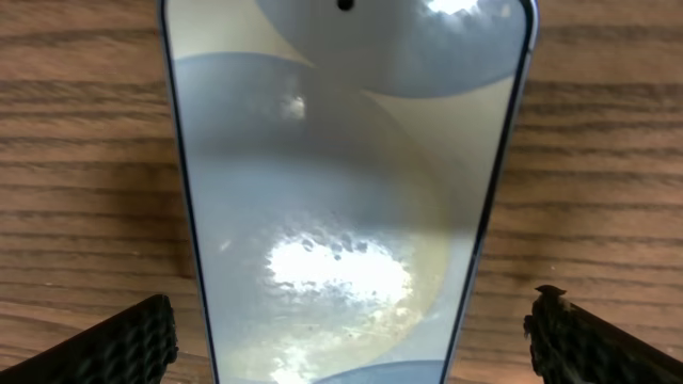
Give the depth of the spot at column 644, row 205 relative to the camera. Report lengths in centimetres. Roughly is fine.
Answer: 9
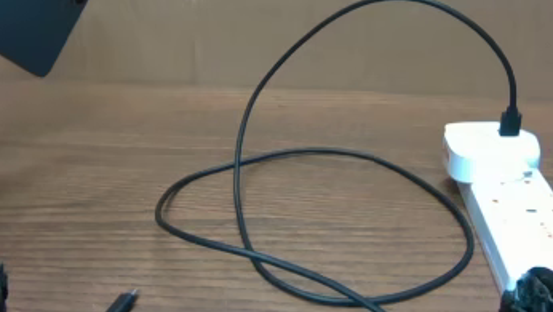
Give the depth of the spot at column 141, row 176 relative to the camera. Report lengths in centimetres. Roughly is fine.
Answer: 47
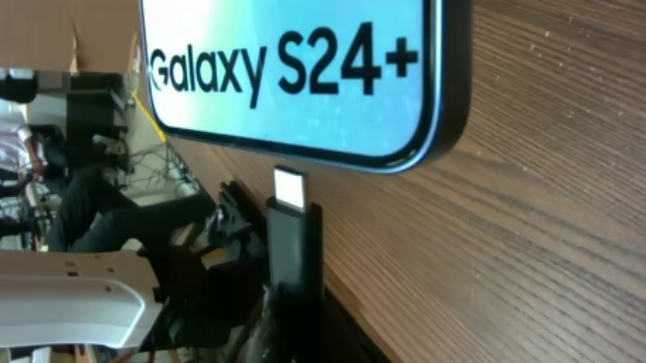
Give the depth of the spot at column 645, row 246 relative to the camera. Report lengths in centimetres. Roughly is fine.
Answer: 24
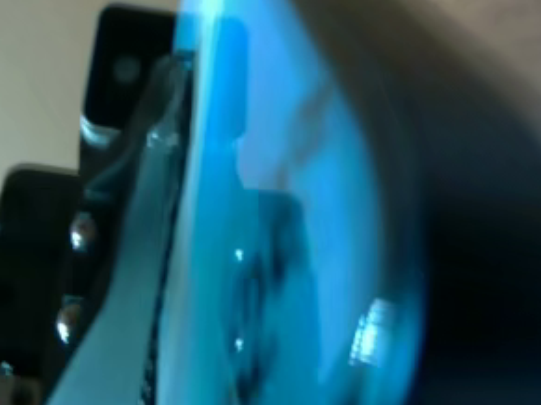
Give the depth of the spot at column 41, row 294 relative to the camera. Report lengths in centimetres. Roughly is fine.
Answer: 15
